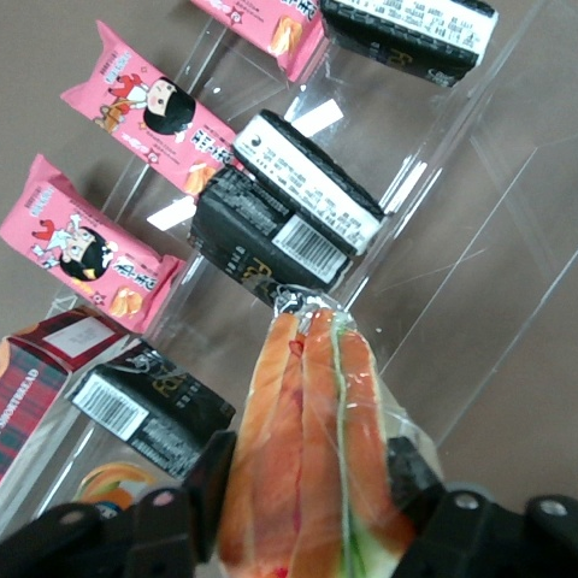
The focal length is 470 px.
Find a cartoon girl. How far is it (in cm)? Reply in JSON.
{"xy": [167, 108], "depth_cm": 27.1}
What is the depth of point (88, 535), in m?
0.098
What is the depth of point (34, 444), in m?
0.265
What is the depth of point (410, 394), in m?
0.372
